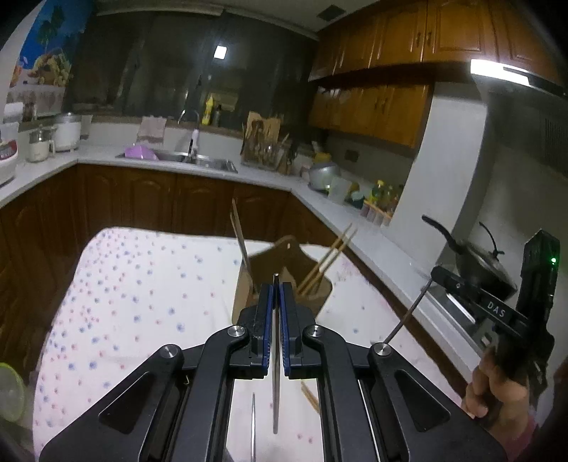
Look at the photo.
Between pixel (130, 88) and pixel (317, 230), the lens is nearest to pixel (317, 230).
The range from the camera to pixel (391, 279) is 606 mm.
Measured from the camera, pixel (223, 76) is 1499 mm away.
